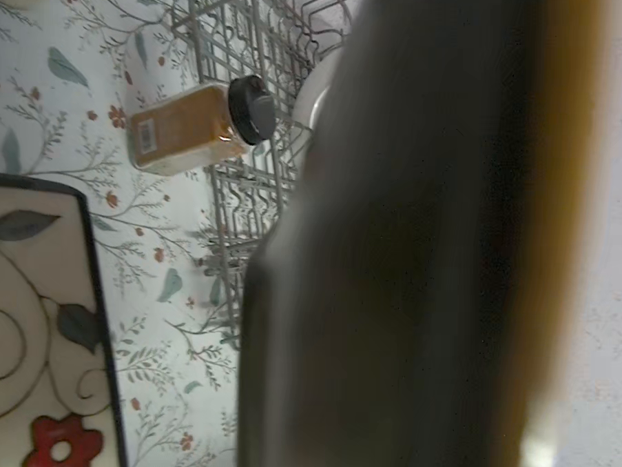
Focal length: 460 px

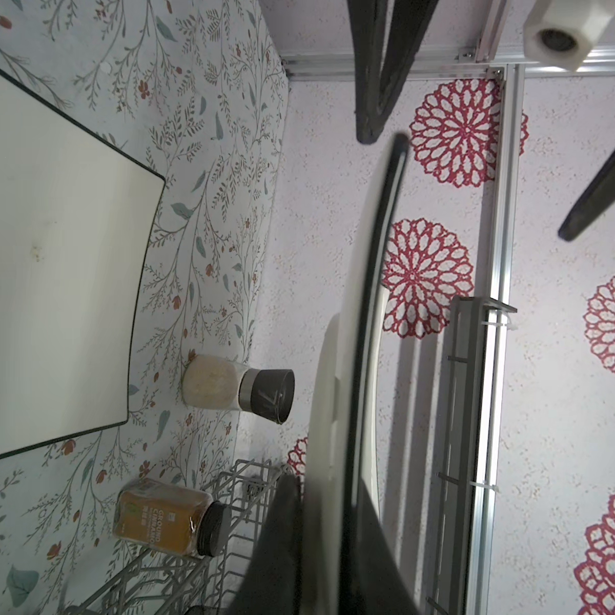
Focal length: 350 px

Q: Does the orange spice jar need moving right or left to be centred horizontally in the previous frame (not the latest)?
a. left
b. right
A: b. right
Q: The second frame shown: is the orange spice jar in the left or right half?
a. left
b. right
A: a. left
